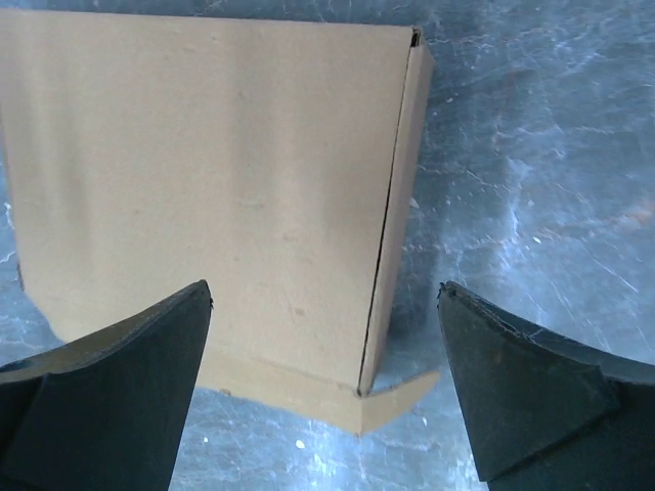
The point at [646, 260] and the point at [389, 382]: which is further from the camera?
point at [389, 382]
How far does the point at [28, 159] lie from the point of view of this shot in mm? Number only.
252
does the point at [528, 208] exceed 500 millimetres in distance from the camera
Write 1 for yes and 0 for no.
0
